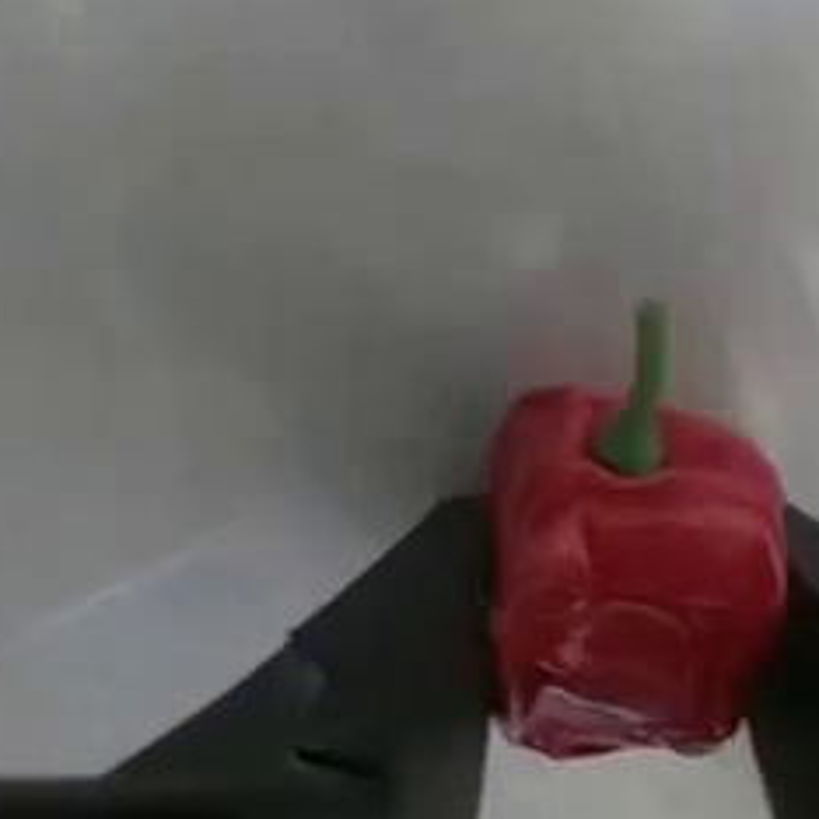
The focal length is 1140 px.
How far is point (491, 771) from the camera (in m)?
0.131
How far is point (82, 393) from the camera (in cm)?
9.9
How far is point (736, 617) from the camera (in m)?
0.088
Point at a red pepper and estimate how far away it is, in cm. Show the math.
Location: (635, 579)
Endpoints: (633, 383), (642, 747)
Span in the image = √((642 − 633)² + (747 − 383)²) = 364 px
True span ≈ 2.9 cm
Distance from the camera = focal length × true span ÷ span in the image = 1140 × 2.9 ÷ 364 = 9.1 cm
